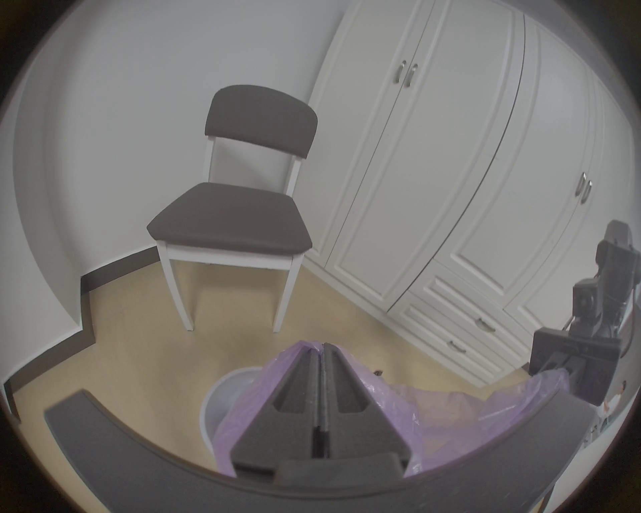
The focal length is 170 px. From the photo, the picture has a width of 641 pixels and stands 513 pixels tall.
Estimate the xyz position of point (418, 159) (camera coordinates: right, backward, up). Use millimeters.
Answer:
(354, -518, 350)

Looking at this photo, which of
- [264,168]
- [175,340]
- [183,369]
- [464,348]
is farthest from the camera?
[264,168]

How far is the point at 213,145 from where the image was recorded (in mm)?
497

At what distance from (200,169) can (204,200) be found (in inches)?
16.04

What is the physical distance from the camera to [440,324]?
0.669 metres

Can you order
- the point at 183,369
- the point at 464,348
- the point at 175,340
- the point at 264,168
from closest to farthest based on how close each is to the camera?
the point at 183,369 < the point at 175,340 < the point at 464,348 < the point at 264,168

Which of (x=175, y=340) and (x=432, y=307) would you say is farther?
(x=432, y=307)

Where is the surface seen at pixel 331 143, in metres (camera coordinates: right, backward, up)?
(0.047, -0.678, 0.498)

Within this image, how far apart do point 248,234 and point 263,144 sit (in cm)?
39.2

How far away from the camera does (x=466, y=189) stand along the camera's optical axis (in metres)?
0.460

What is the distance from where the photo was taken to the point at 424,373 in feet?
2.204

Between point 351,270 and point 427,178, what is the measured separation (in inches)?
20.90

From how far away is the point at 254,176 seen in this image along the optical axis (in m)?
0.932

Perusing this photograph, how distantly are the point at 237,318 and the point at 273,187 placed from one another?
2.833 feet

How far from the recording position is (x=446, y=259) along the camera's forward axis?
578 millimetres

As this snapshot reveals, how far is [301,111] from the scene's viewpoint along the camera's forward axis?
1.634 feet

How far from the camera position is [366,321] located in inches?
33.43

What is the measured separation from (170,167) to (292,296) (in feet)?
2.647

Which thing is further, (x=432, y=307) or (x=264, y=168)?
(x=264, y=168)

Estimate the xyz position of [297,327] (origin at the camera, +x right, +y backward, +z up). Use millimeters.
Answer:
(-96, -705, -300)

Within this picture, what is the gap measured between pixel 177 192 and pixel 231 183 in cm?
29.0

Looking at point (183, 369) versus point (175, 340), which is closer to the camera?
point (183, 369)

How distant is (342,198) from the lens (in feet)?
2.445
